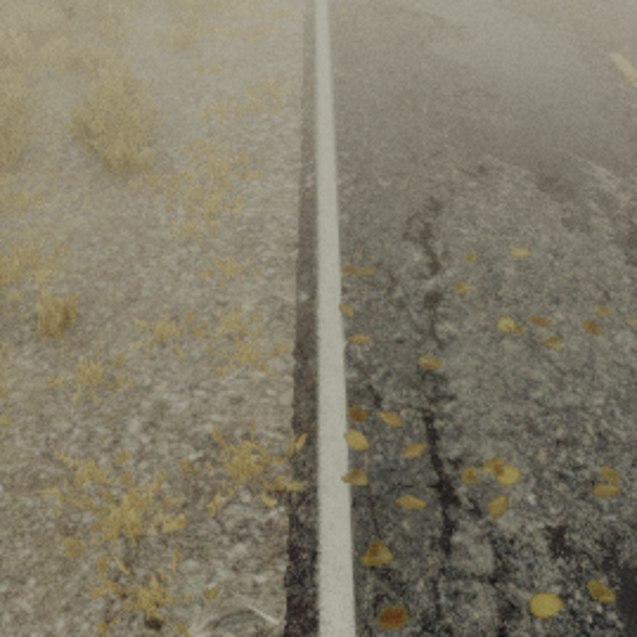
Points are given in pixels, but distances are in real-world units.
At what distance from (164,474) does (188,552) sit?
51cm

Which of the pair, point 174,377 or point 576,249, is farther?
point 576,249

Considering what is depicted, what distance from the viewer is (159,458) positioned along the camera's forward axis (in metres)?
4.56

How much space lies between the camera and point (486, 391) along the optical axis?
4.81 metres

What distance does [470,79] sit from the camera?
864 centimetres

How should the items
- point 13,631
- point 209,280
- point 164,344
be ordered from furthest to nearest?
point 209,280 > point 164,344 > point 13,631

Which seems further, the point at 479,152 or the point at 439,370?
the point at 479,152

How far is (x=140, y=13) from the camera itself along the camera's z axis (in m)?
10.7

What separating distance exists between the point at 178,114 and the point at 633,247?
4843mm

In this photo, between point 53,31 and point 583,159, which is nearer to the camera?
point 583,159

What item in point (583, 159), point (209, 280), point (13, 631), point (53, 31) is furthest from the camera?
point (53, 31)

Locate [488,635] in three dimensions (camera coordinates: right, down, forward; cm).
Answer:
(78, 145, 363)

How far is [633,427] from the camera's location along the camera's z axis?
460cm

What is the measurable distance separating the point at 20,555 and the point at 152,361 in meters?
1.56

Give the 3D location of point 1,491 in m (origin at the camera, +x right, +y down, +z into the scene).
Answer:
(-1.80, 0.96, 4.32)

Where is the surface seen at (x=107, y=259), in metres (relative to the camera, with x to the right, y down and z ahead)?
(-1.71, -0.50, 6.05)

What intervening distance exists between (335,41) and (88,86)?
10.5 ft

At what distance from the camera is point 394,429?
4583 mm

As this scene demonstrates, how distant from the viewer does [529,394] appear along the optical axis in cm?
480

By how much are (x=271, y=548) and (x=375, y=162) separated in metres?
4.14

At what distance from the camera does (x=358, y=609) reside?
3728mm

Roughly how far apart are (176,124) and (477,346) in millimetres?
4467

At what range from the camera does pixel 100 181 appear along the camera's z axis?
6.99m
